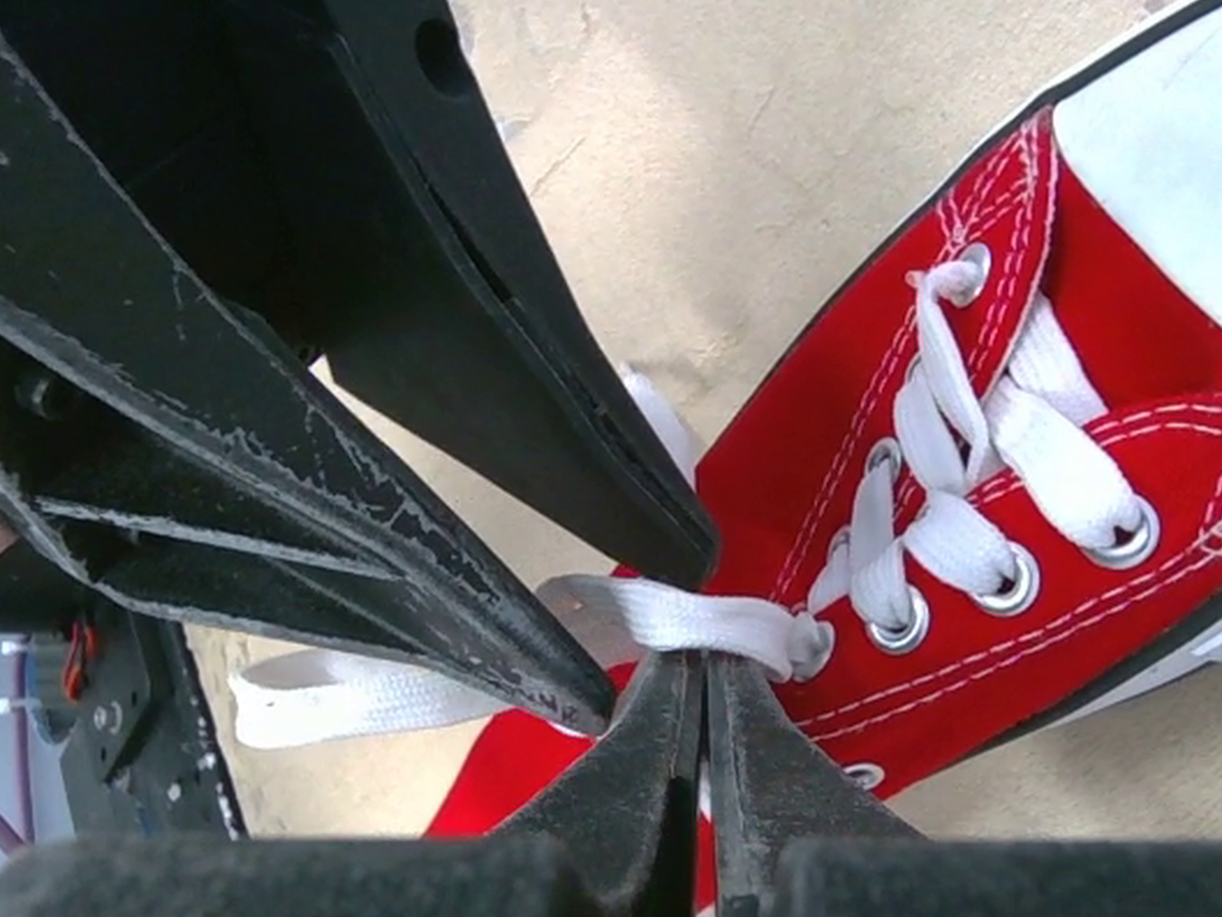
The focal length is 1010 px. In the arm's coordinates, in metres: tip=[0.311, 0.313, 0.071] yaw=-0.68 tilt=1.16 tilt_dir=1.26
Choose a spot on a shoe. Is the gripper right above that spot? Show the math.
Shoe: at (1176, 371)
Going straight down, the gripper lands at: (704, 659)
Error right in the picture ≈ 0.063 m
Error up in the picture ≈ 0.035 m
Picture right, in the arm's axes = (cos(yaw), sin(yaw)) = (cos(-0.68), sin(-0.68)) = (0.778, -0.629)
Picture up, in the arm's axes = (-sin(yaw), cos(yaw)) = (0.629, 0.778)
Move = error right · picture right + error up · picture up = 0.063 · (0.778, -0.629) + 0.035 · (0.629, 0.778) = (0.071, -0.012) m
Goal = tip + move = (0.311, 0.313) + (0.071, -0.012) = (0.382, 0.301) m
Distance to move = √(0.071² + (-0.012)²) = 0.072 m
Lined up (within 0.02 m)? 0.072 ≥ 0.02, so no
